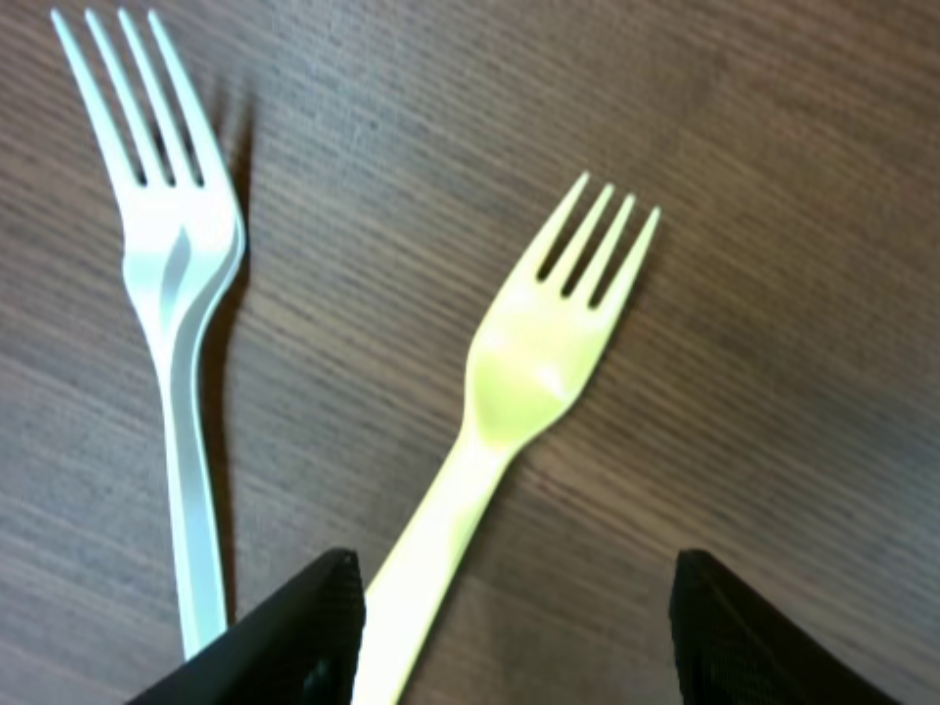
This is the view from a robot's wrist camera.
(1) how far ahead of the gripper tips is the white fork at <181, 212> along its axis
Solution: About 64 mm.
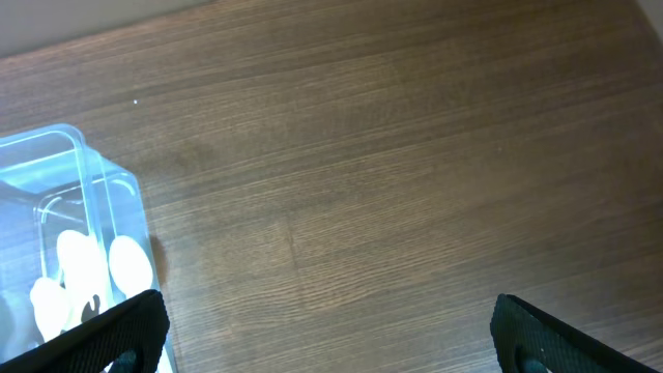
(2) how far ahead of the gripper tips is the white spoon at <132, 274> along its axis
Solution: About 185 mm.
